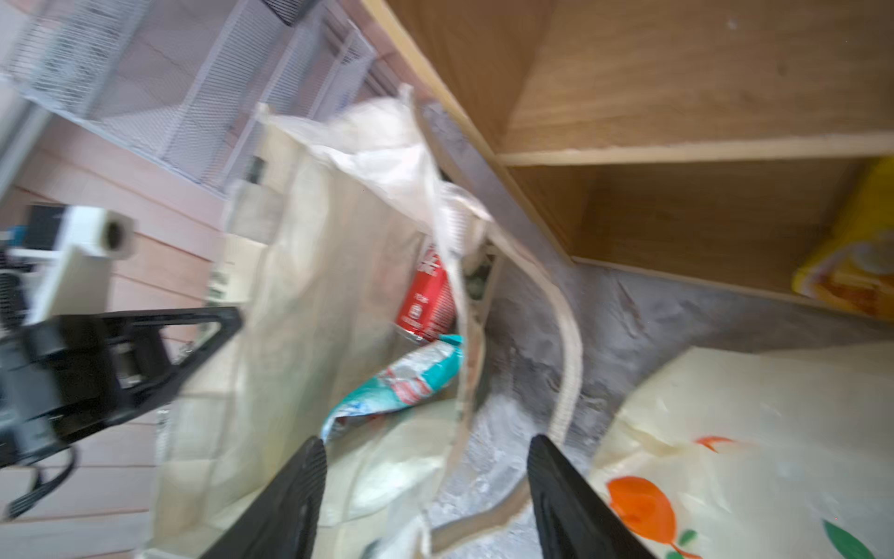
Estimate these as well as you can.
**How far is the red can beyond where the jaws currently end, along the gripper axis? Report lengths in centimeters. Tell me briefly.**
Looks like 23.6 cm.

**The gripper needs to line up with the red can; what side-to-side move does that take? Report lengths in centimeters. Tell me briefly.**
Roughly 0.5 cm right for the red can.

